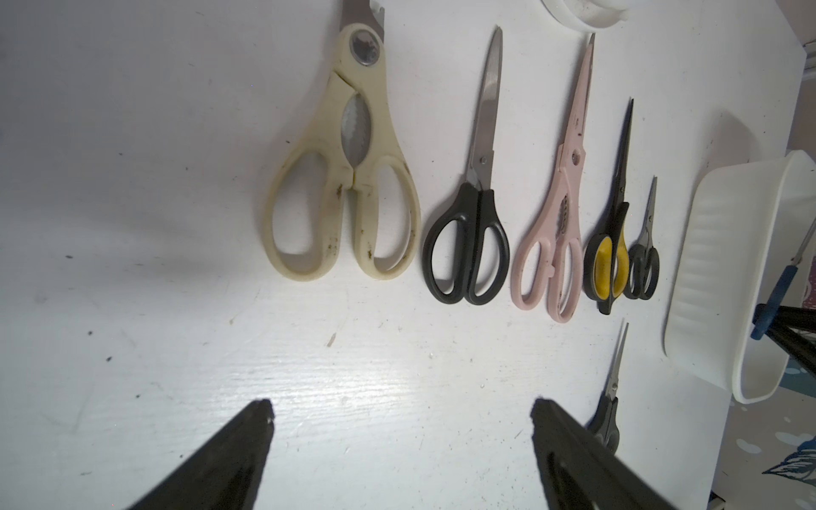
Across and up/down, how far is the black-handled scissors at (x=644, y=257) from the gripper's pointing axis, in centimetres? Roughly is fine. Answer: 24 to the right, then 5 down
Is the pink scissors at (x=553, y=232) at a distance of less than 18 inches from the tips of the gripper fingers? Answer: yes
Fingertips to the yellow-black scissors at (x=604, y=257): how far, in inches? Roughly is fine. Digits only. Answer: 9
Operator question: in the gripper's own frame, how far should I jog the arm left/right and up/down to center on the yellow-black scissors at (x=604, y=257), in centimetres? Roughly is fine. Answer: 18 to the right, then 3 down
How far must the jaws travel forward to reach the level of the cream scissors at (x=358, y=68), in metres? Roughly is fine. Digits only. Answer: 0.10
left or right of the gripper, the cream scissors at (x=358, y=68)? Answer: left
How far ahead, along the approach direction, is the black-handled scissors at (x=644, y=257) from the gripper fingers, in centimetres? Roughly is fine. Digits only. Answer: 19
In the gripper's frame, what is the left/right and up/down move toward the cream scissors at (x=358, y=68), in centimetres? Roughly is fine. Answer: 2 to the left, then 10 up
